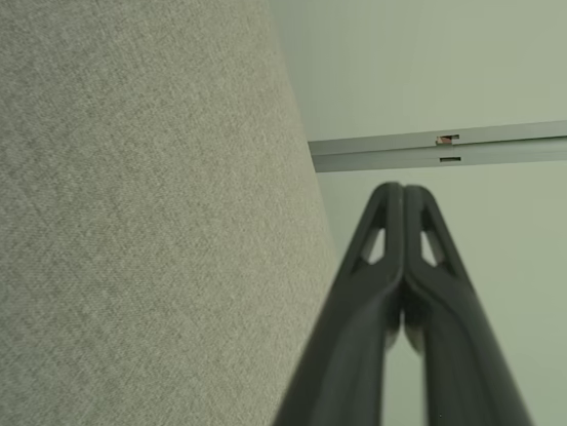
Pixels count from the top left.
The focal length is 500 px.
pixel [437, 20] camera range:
24.8 in
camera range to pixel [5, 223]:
6.5 in
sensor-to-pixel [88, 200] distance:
7.7 in
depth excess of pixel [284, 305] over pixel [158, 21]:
4.6 in
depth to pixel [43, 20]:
7.0 in
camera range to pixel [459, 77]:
26.5 in
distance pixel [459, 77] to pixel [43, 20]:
23.8 in
